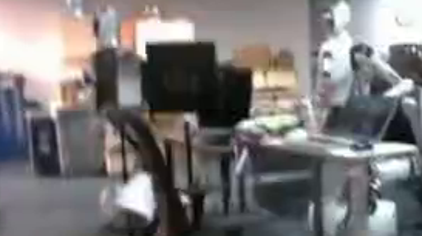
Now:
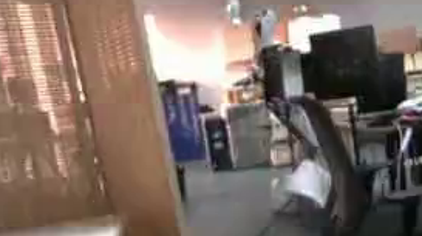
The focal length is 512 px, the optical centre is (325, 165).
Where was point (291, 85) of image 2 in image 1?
[127, 93]
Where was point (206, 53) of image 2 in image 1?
[38, 44]
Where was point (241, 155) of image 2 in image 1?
[71, 160]
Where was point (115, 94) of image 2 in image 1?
out of view
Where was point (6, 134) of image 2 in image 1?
out of view
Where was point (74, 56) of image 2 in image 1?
out of view
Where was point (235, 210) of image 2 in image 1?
[56, 222]
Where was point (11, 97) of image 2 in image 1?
out of view
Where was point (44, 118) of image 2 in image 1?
out of view
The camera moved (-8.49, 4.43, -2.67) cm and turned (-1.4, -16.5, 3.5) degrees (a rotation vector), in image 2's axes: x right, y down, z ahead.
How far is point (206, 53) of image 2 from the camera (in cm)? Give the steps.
Same point in image 1: (38, 44)
Lens distortion: small
Corrected for the turn = (38, 44) rotated by (1.4, 16.5, -3.5) degrees = (202, 56)
Shift in x = 202 - 206 = -4 px, too small to triangulate
Depth: about 627.6 cm
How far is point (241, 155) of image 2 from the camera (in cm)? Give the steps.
Same point in image 1: (71, 160)
Lens distortion: small
Corrected for the turn = (71, 160) rotated by (1.4, 16.5, -3.5) degrees = (235, 158)
Shift in x = 235 - 241 = -6 px, too small to triangulate
Depth: about 629.5 cm
